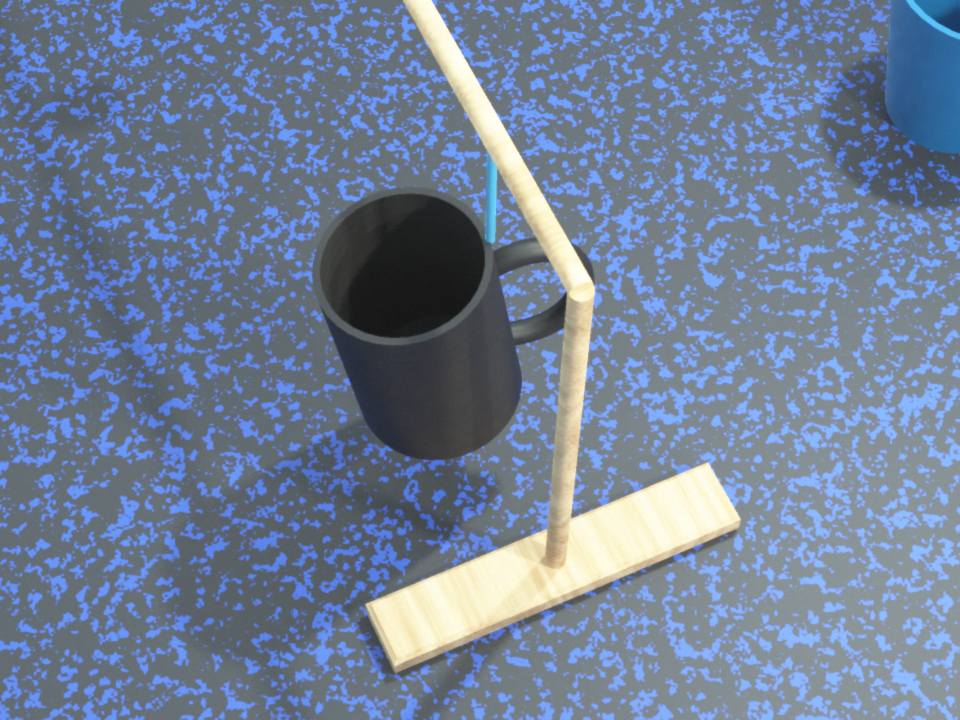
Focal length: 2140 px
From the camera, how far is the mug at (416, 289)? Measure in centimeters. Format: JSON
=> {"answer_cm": 87.6}
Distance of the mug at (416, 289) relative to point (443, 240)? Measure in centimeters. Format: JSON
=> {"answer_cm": 4.3}
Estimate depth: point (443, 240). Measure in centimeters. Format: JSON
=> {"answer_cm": 84.0}
